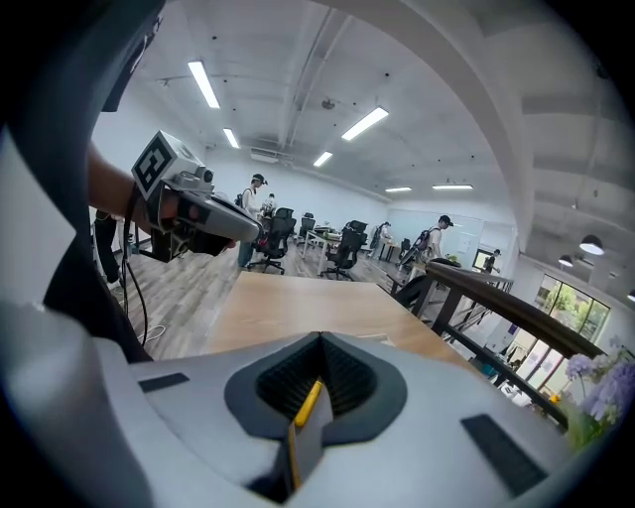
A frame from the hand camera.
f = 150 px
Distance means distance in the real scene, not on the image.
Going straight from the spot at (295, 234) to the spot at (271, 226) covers 3.08 m.
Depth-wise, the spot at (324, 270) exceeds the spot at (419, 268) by 1.17 m.
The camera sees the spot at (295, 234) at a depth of 5.35 m.
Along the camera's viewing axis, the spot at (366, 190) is 5.70 m out.
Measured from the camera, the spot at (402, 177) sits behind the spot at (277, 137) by 1.12 m.
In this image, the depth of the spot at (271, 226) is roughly 2.29 m.
